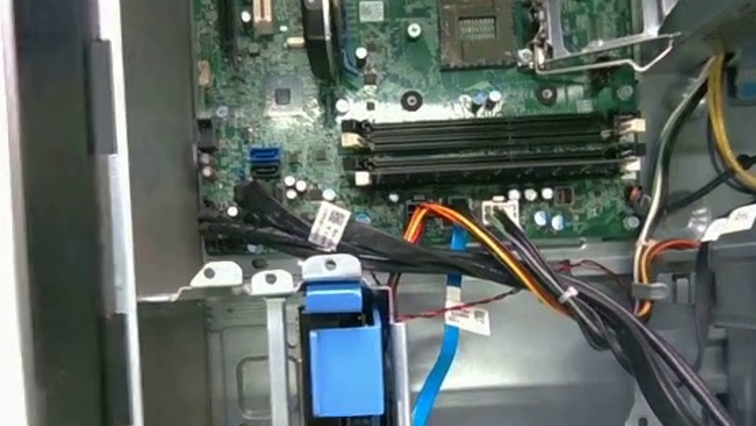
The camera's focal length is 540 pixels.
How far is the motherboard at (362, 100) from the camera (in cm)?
30.2
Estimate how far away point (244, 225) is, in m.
0.276
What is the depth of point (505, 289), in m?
0.267
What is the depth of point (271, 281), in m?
0.162
